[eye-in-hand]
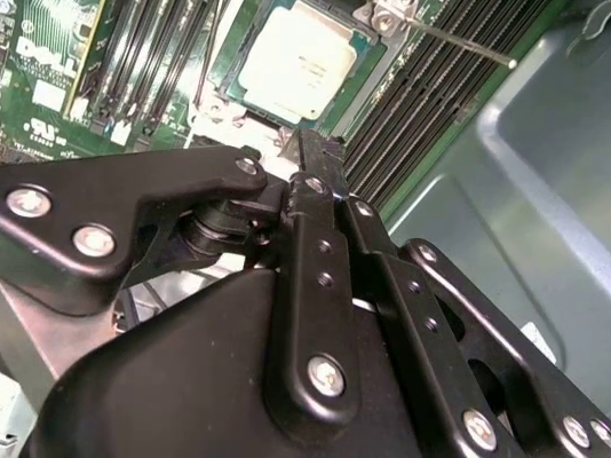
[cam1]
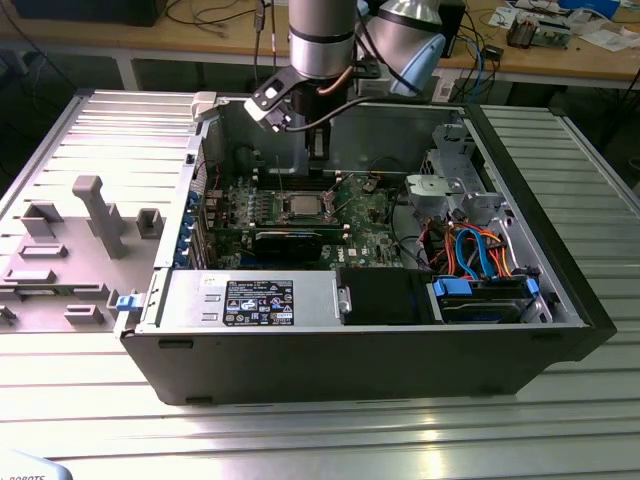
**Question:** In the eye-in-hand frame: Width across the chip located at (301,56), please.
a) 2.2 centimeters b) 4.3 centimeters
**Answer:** b) 4.3 centimeters

